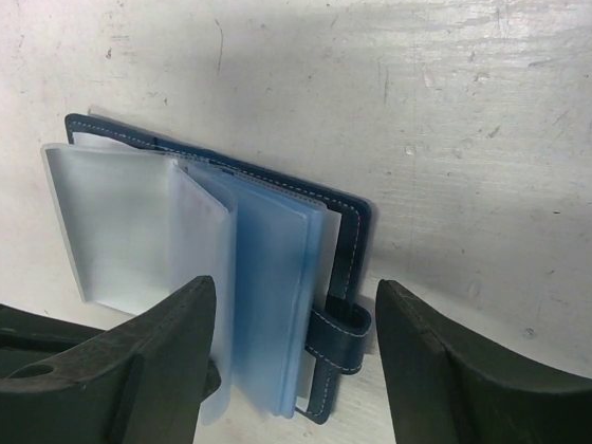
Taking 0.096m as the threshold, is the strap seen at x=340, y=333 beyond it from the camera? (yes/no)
yes
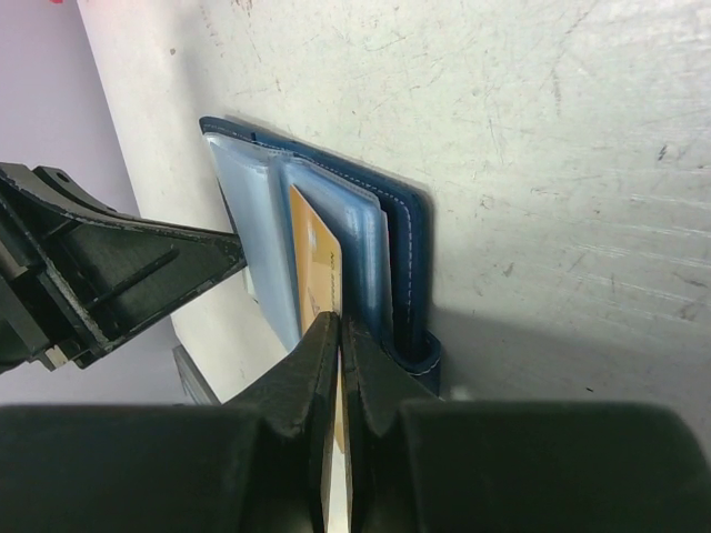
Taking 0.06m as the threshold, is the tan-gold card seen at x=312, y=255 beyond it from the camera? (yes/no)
yes
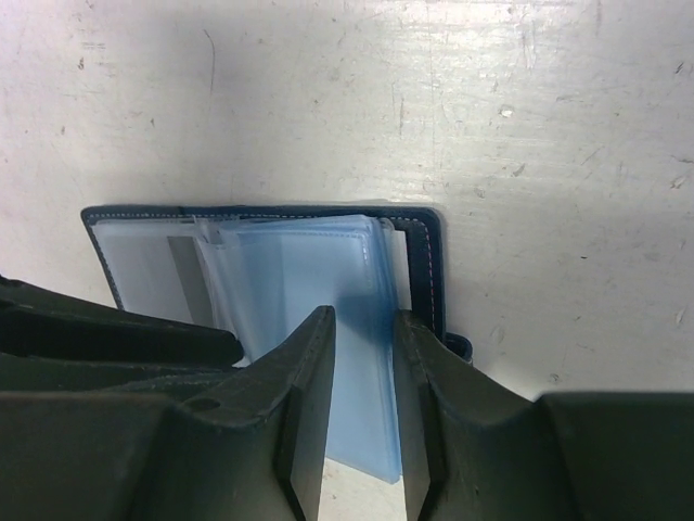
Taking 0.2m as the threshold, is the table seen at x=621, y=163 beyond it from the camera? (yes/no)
no
